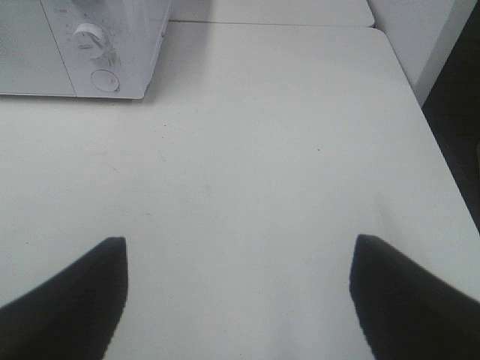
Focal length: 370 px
How far should I advance the hand so its fingertips are level with the microwave at pixel <113, 45>?
Options: 0.230 m | 0.140 m | 0.380 m
0.380 m
how far left right up down to get on the microwave at pixel <113, 45>
Options: left: 0.145 m, down: 0.045 m | right: 0.145 m, down: 0.045 m | left: 0.145 m, up: 0.045 m | right: 0.145 m, up: 0.045 m
left: 0.145 m, up: 0.045 m
